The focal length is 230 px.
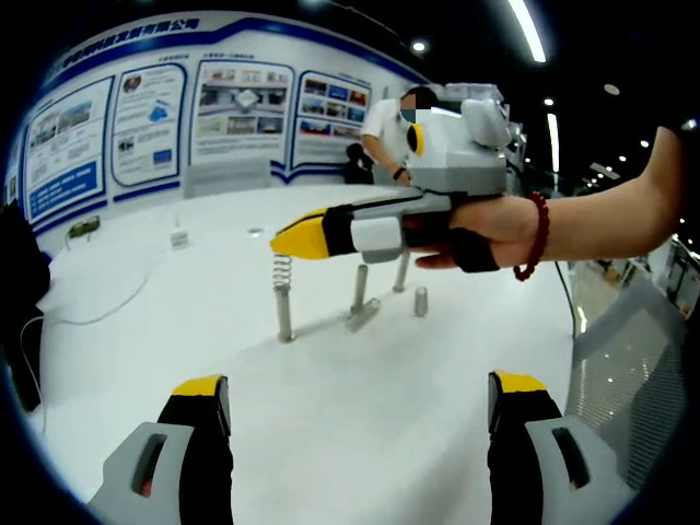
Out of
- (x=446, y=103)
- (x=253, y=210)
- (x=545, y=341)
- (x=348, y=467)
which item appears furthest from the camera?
(x=446, y=103)

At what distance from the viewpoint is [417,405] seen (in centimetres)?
16.3

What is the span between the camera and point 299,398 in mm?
160

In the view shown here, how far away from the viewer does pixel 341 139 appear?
2381 millimetres

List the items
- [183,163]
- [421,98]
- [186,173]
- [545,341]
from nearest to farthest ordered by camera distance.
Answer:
1. [545,341]
2. [186,173]
3. [421,98]
4. [183,163]

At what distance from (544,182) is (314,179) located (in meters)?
4.733

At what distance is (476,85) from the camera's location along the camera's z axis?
5.390ft

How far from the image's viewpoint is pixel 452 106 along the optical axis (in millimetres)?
2016

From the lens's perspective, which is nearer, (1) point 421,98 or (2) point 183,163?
(1) point 421,98

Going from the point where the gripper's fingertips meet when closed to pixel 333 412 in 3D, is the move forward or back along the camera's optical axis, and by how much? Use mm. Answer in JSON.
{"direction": "forward", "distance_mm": 37}

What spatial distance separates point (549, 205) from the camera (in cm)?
12.8

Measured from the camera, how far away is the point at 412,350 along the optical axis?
22.1 centimetres

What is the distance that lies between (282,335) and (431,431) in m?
0.161

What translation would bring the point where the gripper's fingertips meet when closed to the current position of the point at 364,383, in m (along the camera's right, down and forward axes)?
(0.005, 0.040, 0.066)

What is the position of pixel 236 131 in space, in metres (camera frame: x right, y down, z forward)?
(-1.058, -1.222, 1.622)

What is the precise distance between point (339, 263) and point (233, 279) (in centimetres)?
17.1

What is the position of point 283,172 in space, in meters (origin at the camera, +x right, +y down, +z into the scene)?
(-0.722, -0.974, 2.141)

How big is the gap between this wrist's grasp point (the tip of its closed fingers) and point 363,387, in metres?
0.075

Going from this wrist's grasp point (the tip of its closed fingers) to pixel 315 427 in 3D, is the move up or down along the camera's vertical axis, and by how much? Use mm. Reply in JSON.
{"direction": "down", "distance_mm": 58}

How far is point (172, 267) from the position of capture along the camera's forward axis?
0.303 metres

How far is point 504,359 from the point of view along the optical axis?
20.9cm

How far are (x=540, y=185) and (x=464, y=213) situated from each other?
5467mm

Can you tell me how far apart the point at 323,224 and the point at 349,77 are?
284.8 cm

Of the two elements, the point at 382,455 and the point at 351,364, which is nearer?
the point at 382,455

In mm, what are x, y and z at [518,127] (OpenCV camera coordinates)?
(2430, -2086, 2316)

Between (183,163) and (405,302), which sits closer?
(405,302)

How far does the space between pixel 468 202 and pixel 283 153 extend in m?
2.328
